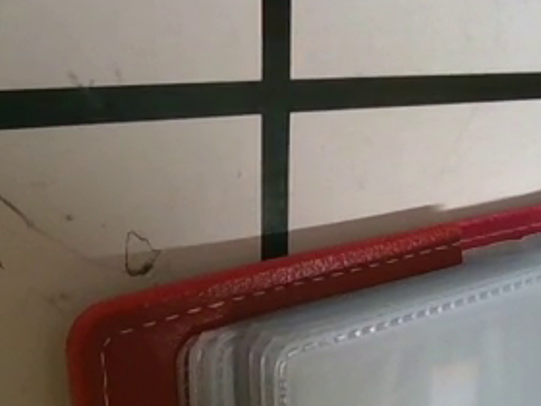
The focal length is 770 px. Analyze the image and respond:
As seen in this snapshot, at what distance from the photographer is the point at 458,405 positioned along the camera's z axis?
0.340 feet

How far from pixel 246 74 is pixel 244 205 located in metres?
0.016

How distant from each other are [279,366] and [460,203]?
4.3 centimetres

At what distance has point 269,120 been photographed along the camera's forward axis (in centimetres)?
9.5

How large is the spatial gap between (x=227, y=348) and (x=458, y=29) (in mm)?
54

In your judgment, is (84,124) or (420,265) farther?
(420,265)

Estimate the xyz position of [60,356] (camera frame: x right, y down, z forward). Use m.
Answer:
(-0.024, 0.018, 0.087)

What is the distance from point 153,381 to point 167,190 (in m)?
0.022

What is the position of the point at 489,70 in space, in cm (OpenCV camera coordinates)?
(3.1, -1.9, 11.1)

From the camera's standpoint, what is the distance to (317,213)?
101mm

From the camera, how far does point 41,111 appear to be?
8.1 cm

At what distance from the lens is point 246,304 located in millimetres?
93

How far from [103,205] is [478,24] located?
5.8 centimetres

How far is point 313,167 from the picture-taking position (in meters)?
0.099

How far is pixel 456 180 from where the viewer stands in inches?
4.41

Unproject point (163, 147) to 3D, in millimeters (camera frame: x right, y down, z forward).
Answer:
(-12, -6, 89)

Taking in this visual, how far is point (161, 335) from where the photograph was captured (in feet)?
0.287

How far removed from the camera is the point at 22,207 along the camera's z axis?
8.2cm

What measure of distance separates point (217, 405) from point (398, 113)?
0.046 meters
